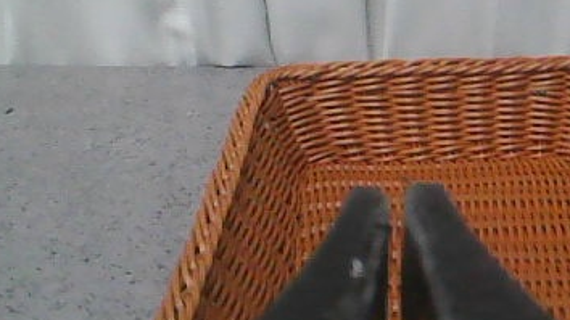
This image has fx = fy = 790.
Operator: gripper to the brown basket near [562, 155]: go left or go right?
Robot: Right
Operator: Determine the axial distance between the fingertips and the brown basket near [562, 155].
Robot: Roughly 0.352 meters
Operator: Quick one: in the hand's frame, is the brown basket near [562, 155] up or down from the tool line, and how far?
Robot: Down 0.165 meters
